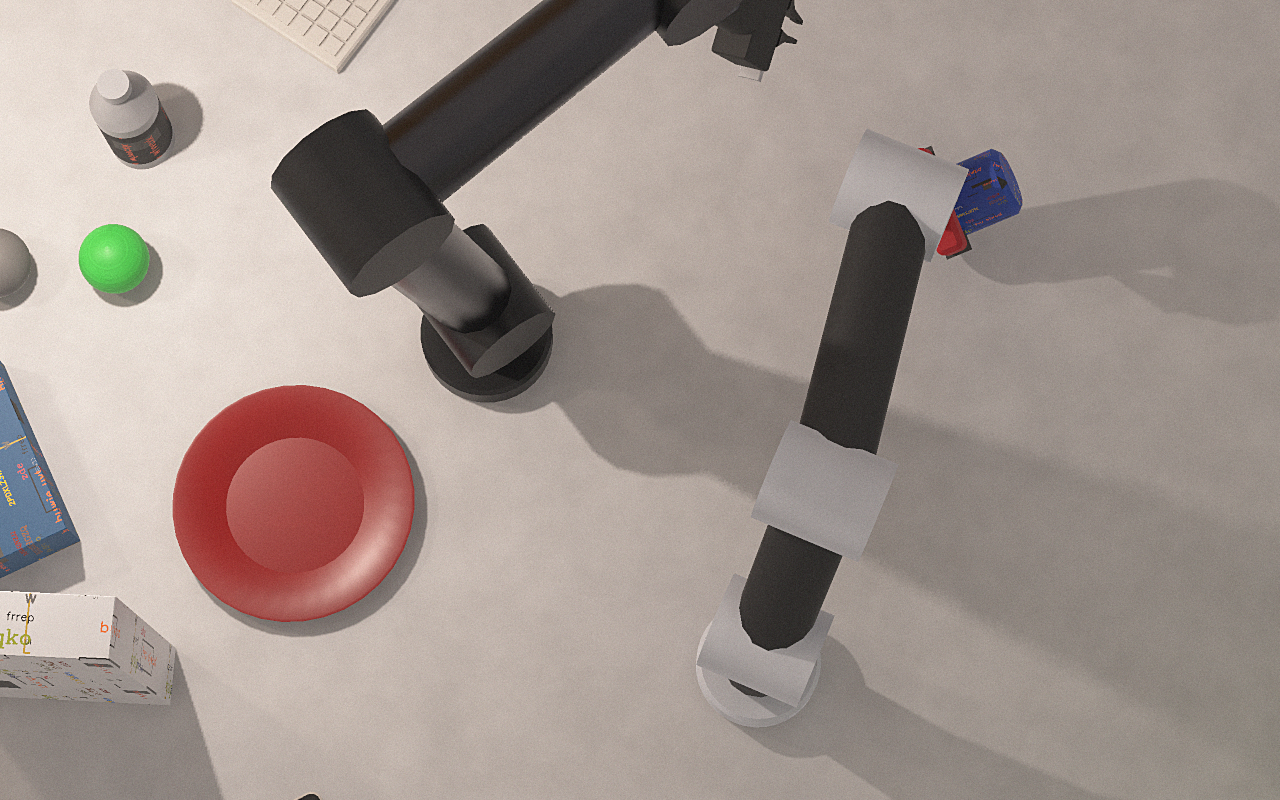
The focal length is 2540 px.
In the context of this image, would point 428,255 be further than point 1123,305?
No

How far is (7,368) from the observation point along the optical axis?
2433mm

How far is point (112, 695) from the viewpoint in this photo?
2303 millimetres

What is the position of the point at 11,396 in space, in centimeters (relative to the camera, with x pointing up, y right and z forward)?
(0.3, -58.9, 237.7)

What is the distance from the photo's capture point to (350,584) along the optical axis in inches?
93.25

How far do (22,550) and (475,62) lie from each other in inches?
28.20

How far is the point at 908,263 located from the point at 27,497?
2.764 ft

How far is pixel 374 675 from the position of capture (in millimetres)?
2361

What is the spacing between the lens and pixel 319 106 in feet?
8.200

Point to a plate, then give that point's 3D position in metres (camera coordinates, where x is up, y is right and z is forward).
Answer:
[293, 503], at (-0.098, -0.327, 2.397)

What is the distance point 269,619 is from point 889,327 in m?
0.662

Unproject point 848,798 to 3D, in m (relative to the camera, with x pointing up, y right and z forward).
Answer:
(-0.367, 0.192, 2.333)

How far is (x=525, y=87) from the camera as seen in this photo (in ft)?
6.323

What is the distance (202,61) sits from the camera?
8.238 ft

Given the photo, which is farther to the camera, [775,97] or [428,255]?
[775,97]

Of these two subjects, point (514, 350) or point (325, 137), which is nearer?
point (325, 137)

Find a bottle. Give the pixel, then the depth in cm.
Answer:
(131, 119), 237.6 cm

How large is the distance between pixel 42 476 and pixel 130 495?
0.306 feet

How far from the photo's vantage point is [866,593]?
2.380m
